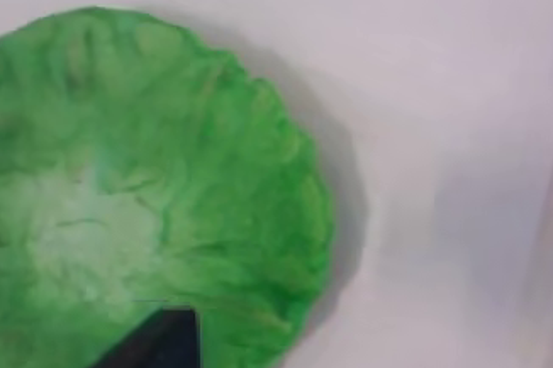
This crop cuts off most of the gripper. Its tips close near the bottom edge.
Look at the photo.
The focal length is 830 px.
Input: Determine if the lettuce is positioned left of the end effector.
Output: Yes
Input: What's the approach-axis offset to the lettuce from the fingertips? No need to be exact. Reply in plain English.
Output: 10cm.
